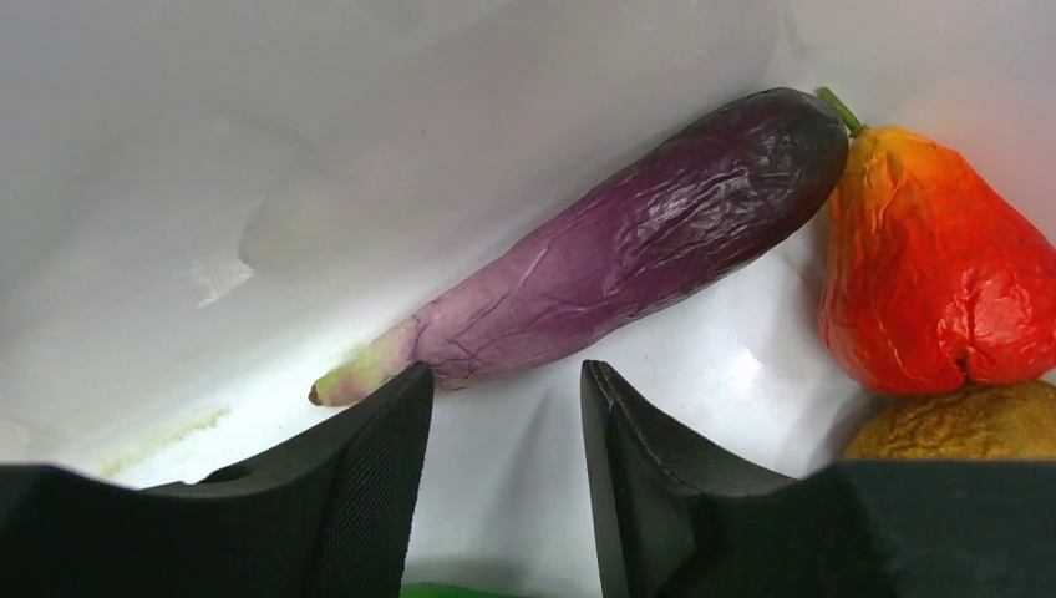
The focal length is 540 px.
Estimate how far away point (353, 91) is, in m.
0.17
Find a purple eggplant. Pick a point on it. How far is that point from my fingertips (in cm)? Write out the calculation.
Where the fingertips would meet: pixel (506, 373), depth ≈ 14.9 cm
Purple eggplant: pixel (697, 208), depth ≈ 14.1 cm
Forward = object depth - fingertip depth = 14.1 - 14.9 = -0.8 cm
Right of the fingertips ≈ 5.1 cm
Down from the fingertips ≈ -4.4 cm
Distance = sqrt(forward^2 + right^2 + down^2) = sqrt((-0.8)^2 + 5.1^2 + (-4.4)^2) = 6.8 cm
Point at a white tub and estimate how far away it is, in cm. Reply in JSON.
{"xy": [280, 158], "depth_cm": 17.1}
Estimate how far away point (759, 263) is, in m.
0.18
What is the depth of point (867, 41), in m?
0.18
